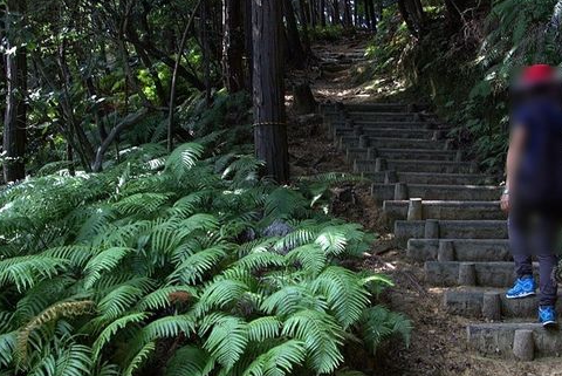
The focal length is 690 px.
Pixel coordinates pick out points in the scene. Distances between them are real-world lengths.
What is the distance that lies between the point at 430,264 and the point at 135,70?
23.3 ft

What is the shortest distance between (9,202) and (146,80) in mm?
5929

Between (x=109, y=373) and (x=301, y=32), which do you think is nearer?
(x=109, y=373)

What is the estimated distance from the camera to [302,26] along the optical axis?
23.0m

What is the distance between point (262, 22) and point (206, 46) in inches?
161

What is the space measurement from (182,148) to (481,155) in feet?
14.1

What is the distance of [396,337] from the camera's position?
15.6 feet

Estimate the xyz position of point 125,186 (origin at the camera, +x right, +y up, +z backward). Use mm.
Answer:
(-1282, 15, -5871)

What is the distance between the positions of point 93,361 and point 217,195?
2.30 meters

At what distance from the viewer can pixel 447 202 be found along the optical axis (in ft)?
23.4

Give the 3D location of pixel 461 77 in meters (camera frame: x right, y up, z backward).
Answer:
(3.02, 1.84, -11.33)

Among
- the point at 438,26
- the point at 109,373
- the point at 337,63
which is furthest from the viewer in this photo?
the point at 337,63

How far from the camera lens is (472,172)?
28.3ft

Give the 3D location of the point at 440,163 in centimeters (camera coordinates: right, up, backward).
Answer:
(210, 33, -895)

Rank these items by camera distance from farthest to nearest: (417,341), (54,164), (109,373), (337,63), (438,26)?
(337,63) → (438,26) → (54,164) → (417,341) → (109,373)

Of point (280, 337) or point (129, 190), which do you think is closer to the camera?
point (280, 337)

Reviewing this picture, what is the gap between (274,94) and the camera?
7.15 meters

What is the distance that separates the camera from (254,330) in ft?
13.1

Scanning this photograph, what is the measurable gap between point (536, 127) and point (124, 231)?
2.87 metres

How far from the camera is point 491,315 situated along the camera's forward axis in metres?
5.39

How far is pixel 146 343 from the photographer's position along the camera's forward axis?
3.99 m

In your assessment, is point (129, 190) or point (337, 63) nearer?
point (129, 190)

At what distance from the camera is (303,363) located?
4014mm
